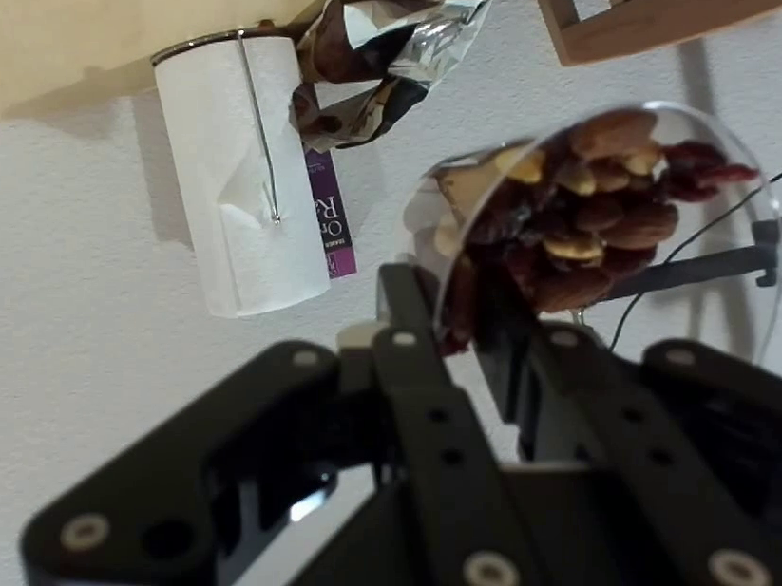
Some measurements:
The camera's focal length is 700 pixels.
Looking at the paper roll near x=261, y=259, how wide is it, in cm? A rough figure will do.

14cm

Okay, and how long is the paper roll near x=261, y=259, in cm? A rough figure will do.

29cm

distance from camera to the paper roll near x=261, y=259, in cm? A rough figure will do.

75cm

